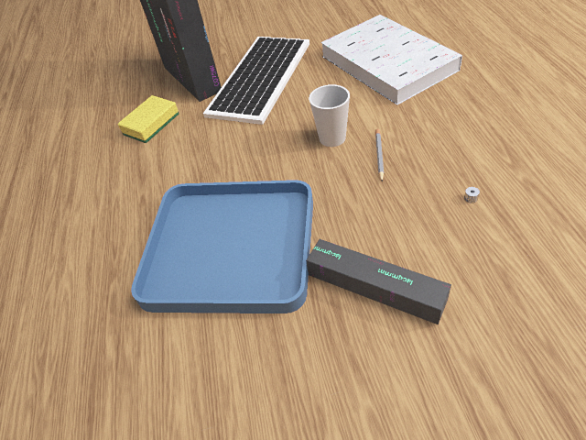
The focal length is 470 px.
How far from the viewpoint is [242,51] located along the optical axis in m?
1.125

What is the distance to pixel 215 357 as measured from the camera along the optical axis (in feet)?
2.044

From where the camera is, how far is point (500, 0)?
3.716 feet

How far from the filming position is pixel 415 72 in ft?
3.030

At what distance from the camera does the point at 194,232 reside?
30.16 inches

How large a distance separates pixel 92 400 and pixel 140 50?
2.906 ft

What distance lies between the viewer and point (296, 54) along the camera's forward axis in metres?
1.061

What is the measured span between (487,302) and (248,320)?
320mm

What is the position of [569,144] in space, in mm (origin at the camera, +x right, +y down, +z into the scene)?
(463, -127, 795)

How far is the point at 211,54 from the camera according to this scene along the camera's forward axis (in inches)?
37.75

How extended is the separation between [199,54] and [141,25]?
1.479ft

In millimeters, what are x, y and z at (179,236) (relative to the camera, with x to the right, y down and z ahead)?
(-184, 26, 765)

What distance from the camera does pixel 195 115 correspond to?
0.982 m

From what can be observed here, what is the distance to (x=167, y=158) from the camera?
2.959 ft

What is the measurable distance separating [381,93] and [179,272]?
1.752ft

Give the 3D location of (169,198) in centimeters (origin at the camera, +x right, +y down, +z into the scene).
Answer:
(-21.0, -3.7, 80.7)

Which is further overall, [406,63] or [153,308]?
[406,63]

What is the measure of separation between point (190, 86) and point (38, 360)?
0.608m

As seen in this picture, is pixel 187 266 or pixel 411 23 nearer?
pixel 187 266

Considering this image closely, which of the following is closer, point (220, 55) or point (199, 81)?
point (199, 81)

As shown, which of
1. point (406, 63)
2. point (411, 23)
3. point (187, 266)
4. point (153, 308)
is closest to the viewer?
point (153, 308)

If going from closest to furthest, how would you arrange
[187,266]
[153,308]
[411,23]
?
[153,308]
[187,266]
[411,23]

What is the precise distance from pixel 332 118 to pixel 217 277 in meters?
0.331
